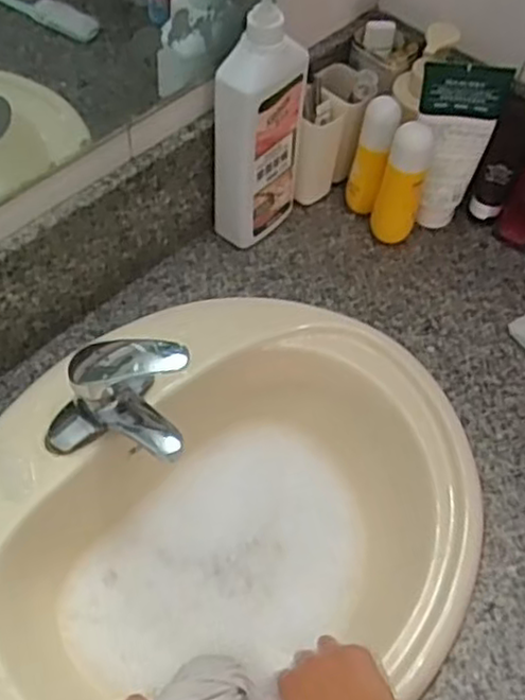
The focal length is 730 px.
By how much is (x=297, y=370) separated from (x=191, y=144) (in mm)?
262

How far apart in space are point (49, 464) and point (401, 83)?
1.884 feet

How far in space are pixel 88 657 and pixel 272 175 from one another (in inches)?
21.04

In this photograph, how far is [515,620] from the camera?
0.637m

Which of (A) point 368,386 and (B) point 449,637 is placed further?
(A) point 368,386

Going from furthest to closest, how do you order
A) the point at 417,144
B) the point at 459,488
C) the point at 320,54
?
1. the point at 320,54
2. the point at 417,144
3. the point at 459,488

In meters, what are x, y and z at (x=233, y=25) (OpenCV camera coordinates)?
(-0.028, -0.315, 0.733)

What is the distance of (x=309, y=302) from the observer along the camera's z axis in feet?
2.753

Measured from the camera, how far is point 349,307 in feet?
2.752

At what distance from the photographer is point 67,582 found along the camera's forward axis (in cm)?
72.3

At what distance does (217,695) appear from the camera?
1.820 feet

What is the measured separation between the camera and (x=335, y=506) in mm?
775

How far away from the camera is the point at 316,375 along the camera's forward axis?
78.2 cm

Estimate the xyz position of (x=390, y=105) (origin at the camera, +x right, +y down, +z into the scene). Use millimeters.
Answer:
(136, -259, 801)

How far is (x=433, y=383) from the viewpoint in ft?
2.514

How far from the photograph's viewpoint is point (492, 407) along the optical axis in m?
0.768

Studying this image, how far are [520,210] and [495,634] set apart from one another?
48.0 cm

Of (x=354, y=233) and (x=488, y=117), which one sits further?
(x=354, y=233)

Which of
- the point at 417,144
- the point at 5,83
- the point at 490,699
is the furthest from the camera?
the point at 5,83

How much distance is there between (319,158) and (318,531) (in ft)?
1.416

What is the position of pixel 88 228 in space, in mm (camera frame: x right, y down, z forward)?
(-171, -119, 724)

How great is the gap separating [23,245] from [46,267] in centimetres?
4.1

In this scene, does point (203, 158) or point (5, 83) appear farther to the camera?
point (5, 83)
